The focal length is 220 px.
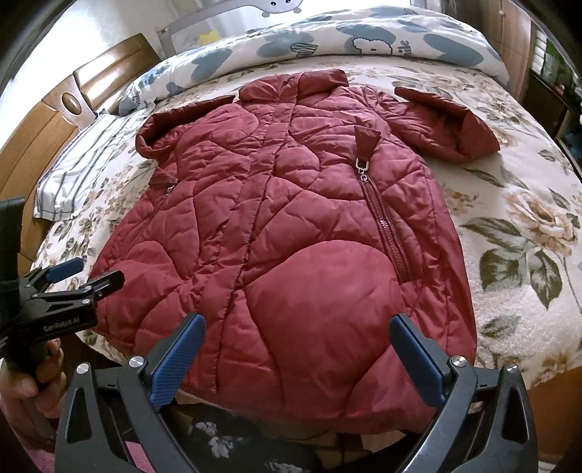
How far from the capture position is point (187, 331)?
0.094m

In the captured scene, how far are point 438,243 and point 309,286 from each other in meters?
0.123

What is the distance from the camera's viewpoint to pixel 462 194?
245mm

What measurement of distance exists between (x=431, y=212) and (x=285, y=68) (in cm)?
76.9

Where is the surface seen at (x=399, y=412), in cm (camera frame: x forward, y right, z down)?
(11.3, 7.3, 11.4)

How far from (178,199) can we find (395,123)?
14.30 inches

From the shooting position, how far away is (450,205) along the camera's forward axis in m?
0.241

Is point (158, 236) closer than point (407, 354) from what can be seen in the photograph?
No

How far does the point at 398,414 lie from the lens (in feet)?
0.373

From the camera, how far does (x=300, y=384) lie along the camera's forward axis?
14.7 centimetres

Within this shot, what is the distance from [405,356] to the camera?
90 millimetres

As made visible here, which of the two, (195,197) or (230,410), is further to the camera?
(195,197)

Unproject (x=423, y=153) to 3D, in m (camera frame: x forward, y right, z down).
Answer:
(0.281, 0.197, -0.148)

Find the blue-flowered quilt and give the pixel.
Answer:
(327, 39)

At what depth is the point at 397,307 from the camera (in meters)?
0.163

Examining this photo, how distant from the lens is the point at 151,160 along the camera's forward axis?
0.486m

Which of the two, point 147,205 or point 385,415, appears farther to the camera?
point 147,205

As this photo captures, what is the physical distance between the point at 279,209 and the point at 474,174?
1.022 ft
